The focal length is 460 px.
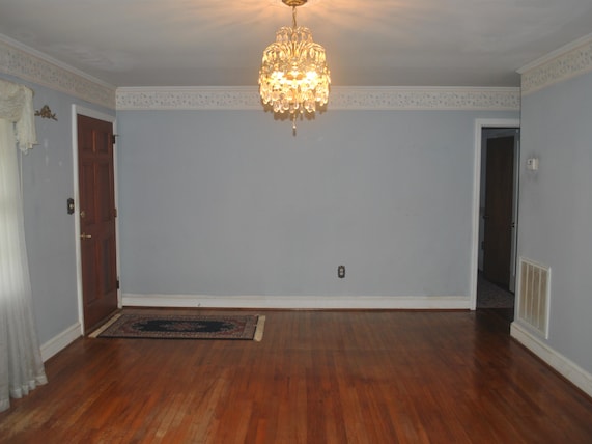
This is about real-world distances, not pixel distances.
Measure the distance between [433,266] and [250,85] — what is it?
2864mm

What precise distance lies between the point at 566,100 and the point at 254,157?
300 cm

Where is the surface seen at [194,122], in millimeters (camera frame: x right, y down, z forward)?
(-1135, -1106, 5146)

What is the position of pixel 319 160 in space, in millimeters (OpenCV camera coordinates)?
(265, -688, 5156)

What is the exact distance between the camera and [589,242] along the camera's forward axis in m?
3.30

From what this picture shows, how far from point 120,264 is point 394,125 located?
11.4ft

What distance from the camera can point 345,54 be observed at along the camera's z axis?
3.72 metres

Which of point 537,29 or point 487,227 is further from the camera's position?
point 487,227

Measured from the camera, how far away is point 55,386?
3.38m

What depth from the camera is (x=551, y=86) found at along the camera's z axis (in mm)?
3809

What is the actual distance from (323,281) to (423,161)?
1.75 meters

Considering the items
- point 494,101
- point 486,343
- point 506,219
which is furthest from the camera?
point 506,219

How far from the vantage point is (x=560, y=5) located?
2.69 meters

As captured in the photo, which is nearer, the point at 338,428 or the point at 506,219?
the point at 338,428

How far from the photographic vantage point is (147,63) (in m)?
4.01

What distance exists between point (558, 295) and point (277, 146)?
3065mm

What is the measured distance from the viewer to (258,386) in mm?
3395

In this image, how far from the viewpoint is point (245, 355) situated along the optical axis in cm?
397

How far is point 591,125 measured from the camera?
10.8 ft

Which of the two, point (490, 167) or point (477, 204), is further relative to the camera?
point (490, 167)

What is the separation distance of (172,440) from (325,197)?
3.11m

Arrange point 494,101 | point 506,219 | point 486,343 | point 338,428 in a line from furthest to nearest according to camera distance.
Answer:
1. point 506,219
2. point 494,101
3. point 486,343
4. point 338,428

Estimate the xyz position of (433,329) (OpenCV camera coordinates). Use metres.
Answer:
(1.39, 1.08, 4.67)
